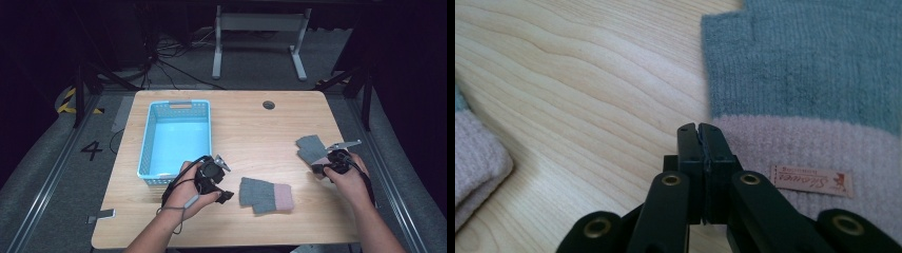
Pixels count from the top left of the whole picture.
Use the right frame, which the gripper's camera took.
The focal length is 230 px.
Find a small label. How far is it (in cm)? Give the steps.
Location: (812, 180)
Edge pixels: (771, 176), (852, 185)
Apparent span = √((852 - 771)² + (185 - 176)²) = 81 px
True span ≈ 3.0 cm
Distance from the camera = focal length · true span / apparent span = 230 · 3.0 / 81 = 8.5 cm
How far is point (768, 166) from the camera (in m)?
0.093
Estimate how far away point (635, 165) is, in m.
0.125
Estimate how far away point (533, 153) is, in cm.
13.3
